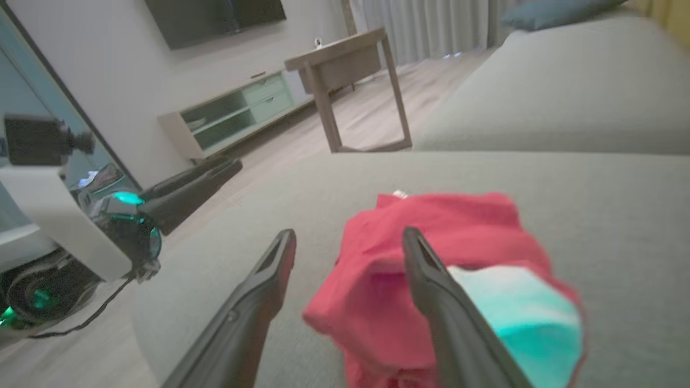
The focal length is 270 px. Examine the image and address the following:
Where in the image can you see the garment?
(432, 237)

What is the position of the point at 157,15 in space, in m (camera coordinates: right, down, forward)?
(-1.359, -1.443, 1.840)

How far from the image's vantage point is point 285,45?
2754mm

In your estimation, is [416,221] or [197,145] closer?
[416,221]

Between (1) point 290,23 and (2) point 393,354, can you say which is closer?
(2) point 393,354

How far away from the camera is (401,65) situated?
3.702 m

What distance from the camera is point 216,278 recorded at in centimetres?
35.8

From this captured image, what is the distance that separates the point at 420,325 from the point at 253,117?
2460mm

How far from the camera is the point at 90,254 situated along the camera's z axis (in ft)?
0.532

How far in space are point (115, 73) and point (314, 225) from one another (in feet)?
7.625

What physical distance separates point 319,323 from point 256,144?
100.83 inches

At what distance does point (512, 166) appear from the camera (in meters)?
0.345

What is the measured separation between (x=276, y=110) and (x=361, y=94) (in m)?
1.018

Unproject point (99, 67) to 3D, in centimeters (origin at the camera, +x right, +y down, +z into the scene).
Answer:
(-166.0, -100.2, 170.7)

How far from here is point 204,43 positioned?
7.088ft

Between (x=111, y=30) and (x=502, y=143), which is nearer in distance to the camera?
(x=502, y=143)

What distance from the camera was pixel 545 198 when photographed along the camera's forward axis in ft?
0.893

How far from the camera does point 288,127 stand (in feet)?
8.581
